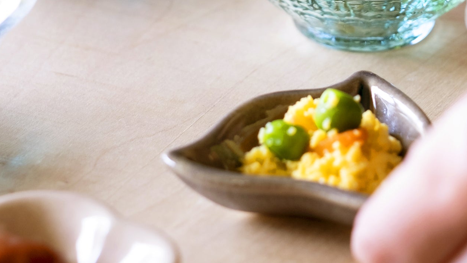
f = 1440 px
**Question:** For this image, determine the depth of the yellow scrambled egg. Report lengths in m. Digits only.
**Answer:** 0.340

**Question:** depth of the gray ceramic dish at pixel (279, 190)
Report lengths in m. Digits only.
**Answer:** 0.329

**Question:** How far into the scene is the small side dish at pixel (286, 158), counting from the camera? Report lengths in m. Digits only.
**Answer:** 0.342

